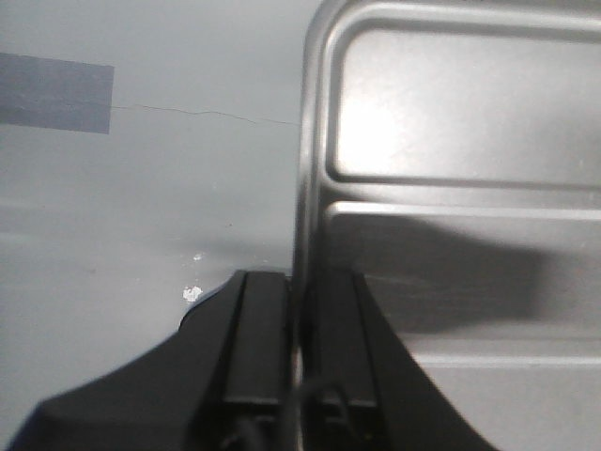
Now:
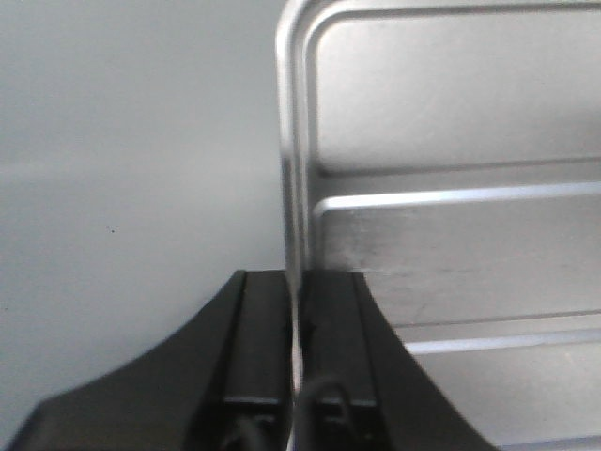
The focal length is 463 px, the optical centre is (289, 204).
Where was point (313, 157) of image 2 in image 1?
[329, 159]
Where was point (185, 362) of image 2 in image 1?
on the gripper
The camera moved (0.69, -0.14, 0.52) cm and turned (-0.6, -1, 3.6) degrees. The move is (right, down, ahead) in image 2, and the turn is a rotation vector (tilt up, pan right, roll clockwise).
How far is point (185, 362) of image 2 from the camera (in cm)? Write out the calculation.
Match in image 1: it moves with the camera, so can't triangulate
Depth by eye ≈ 7.4 cm
